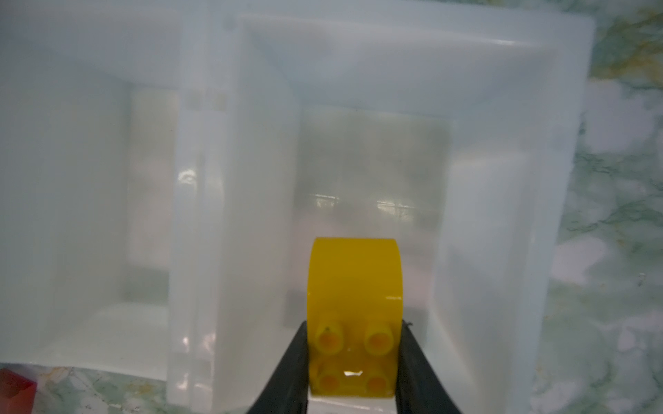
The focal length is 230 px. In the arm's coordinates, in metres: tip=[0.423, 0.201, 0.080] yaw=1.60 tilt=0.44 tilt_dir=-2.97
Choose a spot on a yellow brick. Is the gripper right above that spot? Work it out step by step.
Yellow brick: at (355, 315)
Going straight down, the gripper lands at: (346, 333)
Offset right in the image ≈ 0.004 m
Offset up in the image ≈ 0.017 m
Image right, in the arm's axes = (cos(yaw), sin(yaw)) = (cos(1.60), sin(1.60)) = (-0.029, 1.000)
Image up, in the arm's axes = (-sin(yaw), cos(yaw)) = (-1.000, -0.029)
Move = offset right × image right + offset up × image up = 0.004 × (-0.029, 1.000) + 0.017 × (-1.000, -0.029) = (-0.017, 0.004) m
New position = tip + move = (0.423, 0.201) + (-0.017, 0.004) = (0.406, 0.205) m
Distance to move = √((-0.017)² + 0.004²) = 0.017 m
Lined up (within 0.02 m)? 0.017 < 0.02, so yes
